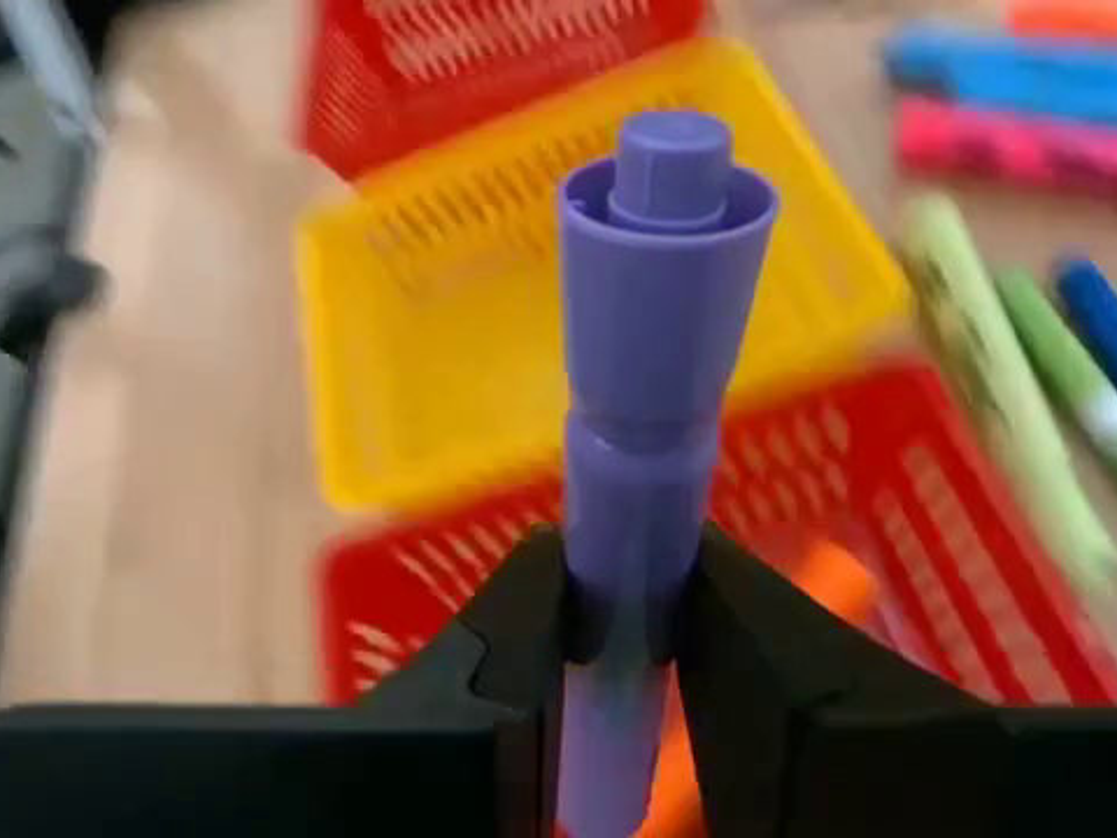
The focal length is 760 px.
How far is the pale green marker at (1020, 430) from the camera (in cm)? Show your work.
Physical size ≈ 12.0 cm
Edge pixels: (915, 203), (1094, 590)
Apparent size = √((1094 − 915)² + (590 − 203)²) = 426 px
Distance = focal length × physical size / apparent size = 760 × 12.0 / 426 = 21.4 cm
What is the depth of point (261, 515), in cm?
26.6
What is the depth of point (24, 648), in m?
0.27
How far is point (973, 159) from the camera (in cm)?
24.1
